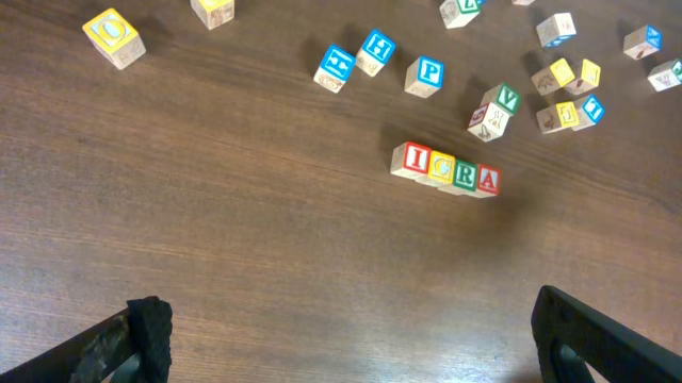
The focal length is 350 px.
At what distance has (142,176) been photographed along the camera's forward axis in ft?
1.011

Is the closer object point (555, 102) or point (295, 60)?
point (295, 60)

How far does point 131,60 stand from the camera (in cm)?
31.3

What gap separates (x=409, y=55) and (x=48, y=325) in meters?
0.436

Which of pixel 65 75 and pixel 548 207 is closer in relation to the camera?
pixel 65 75

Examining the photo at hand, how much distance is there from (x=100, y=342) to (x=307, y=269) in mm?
275

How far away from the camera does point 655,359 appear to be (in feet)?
0.204

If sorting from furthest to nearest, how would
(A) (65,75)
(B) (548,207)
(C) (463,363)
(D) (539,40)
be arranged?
(D) (539,40)
(B) (548,207)
(C) (463,363)
(A) (65,75)

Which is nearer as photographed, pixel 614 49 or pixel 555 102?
pixel 555 102

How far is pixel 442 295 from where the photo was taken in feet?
1.255

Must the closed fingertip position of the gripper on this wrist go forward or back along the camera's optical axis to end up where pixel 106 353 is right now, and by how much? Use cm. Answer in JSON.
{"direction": "back", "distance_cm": 2.4}

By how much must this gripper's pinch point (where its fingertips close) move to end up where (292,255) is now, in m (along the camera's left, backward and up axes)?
(0.047, -0.244, -0.029)

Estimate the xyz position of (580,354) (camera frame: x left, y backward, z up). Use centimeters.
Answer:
(-5.2, -7.5, -3.6)

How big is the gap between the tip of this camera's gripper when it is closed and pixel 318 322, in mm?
262

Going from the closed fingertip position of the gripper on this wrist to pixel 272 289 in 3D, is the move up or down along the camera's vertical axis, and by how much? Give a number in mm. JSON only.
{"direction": "down", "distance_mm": 60}

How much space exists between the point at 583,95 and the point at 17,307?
0.678 metres

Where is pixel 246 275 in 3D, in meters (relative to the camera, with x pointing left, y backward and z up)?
(0.089, -0.324, -0.078)

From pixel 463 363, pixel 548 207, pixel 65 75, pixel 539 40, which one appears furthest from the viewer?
pixel 539 40

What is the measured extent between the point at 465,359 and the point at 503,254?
12.8 cm

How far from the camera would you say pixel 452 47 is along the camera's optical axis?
0.431 meters

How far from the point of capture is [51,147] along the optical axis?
0.290 metres

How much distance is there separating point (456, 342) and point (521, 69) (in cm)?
35.9

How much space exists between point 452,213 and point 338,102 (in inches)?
7.11

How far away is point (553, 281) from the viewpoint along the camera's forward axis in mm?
431

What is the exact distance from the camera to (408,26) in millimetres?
415

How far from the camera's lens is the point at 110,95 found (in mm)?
309

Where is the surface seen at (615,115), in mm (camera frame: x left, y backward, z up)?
(-404, -504, 113)
